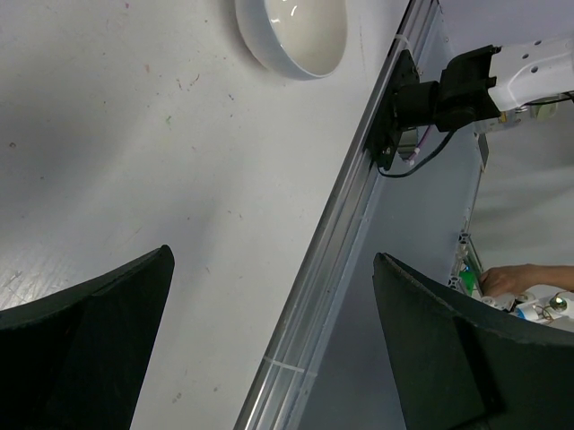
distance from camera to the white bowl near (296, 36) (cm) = 36
